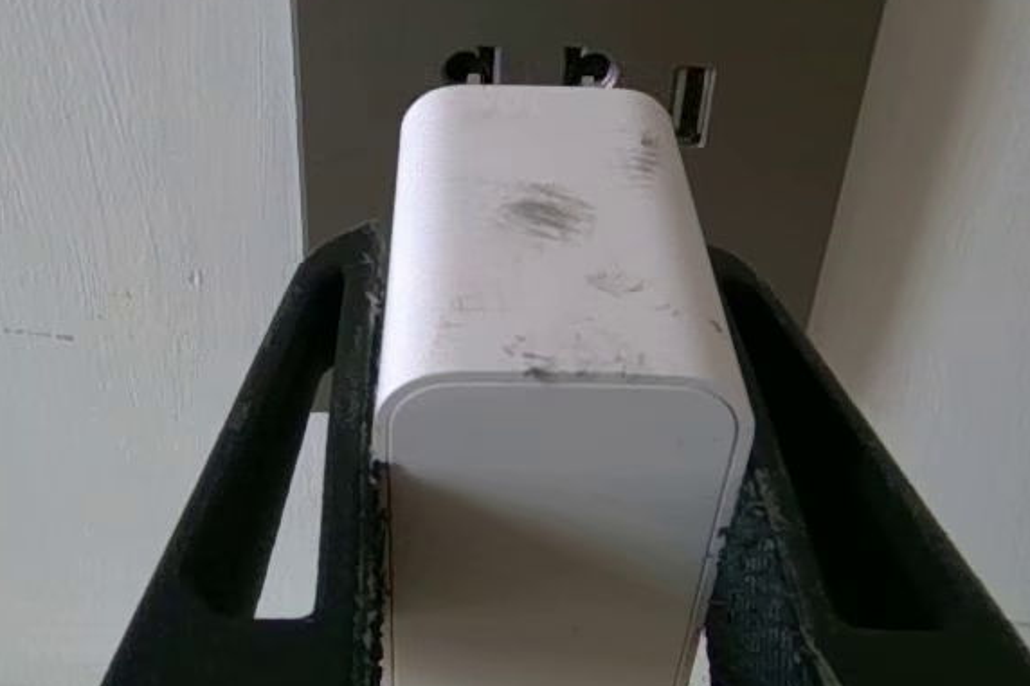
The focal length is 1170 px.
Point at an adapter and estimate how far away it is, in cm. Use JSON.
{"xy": [555, 415], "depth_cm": 9.0}
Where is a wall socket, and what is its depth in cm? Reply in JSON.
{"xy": [784, 108], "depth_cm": 17.5}
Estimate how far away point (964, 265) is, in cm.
19.7
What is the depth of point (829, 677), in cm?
7.4
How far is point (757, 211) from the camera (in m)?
0.185
